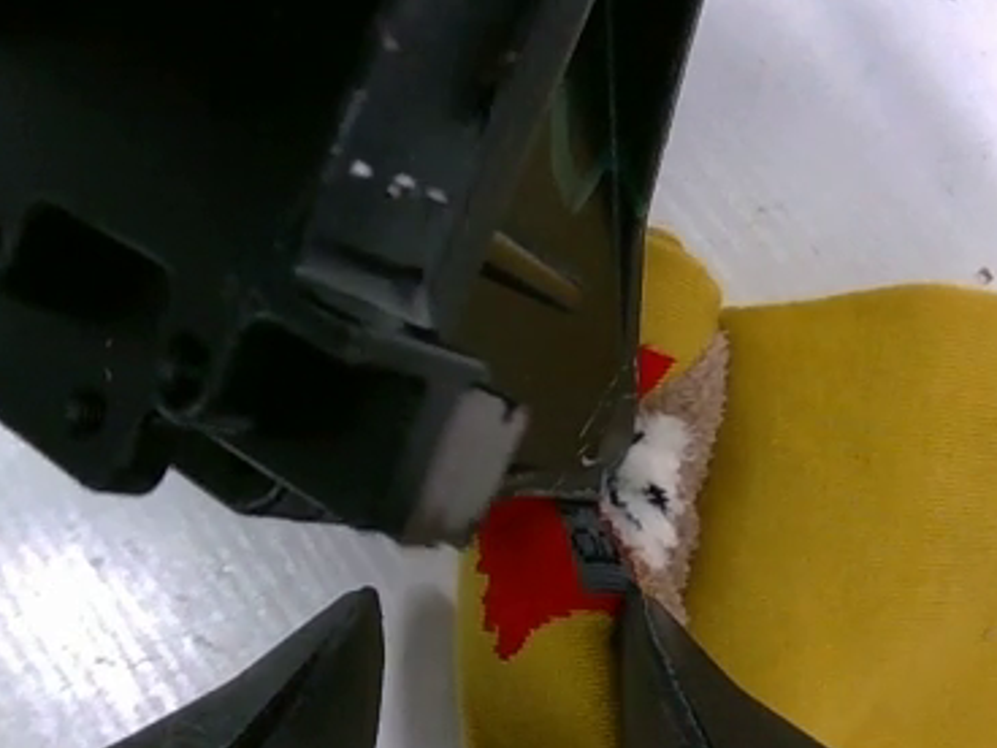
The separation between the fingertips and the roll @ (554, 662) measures 0.010 meters.
